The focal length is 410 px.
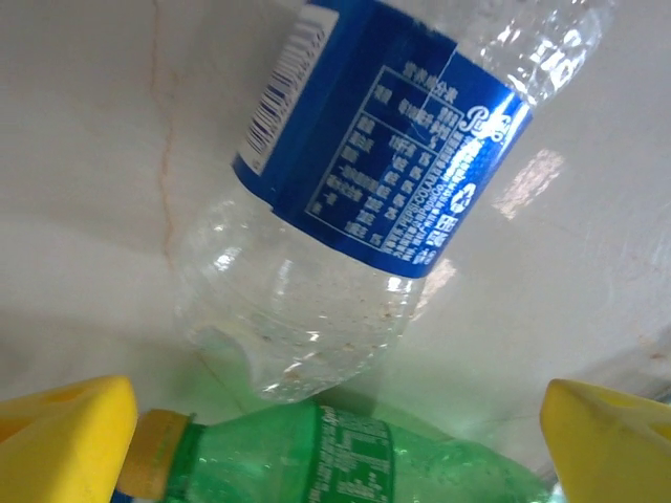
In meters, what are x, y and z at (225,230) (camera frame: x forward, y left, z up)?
(0.146, 0.038, 0.008)

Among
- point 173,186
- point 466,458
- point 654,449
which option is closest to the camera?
point 654,449

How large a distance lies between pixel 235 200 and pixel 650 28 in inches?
5.28

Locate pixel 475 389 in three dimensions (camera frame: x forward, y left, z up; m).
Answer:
(0.177, -0.061, -0.059)

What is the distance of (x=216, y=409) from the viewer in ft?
0.61

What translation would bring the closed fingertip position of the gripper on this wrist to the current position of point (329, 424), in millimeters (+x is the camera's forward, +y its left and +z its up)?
(62, 3, -32)

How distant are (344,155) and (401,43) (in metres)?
0.02

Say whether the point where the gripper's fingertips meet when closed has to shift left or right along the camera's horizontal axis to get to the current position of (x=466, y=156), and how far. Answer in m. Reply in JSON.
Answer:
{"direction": "right", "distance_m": 0.024}

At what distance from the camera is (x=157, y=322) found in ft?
0.54

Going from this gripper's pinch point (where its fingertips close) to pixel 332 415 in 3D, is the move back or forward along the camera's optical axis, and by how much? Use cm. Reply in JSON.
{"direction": "forward", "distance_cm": 6.9}

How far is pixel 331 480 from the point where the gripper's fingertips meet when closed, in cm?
6.3

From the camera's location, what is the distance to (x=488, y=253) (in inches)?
5.83

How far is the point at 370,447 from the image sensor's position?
15.2cm

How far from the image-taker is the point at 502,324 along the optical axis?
16.2cm

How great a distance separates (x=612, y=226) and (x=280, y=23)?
12.9 centimetres

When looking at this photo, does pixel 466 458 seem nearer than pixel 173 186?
No

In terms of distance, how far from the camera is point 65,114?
0.13 meters

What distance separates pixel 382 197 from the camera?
0.08 m

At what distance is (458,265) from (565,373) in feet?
0.24

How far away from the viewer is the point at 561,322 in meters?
0.16

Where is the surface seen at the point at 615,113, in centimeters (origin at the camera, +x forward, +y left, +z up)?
(12.6, -8.7, 4.3)

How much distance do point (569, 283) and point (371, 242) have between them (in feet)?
0.36

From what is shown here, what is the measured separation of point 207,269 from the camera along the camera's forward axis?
0.15m

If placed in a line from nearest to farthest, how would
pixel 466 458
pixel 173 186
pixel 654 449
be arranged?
pixel 654 449, pixel 173 186, pixel 466 458

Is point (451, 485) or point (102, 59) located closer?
point (102, 59)

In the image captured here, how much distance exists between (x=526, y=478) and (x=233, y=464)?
11.6 centimetres

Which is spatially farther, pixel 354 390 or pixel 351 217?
pixel 354 390
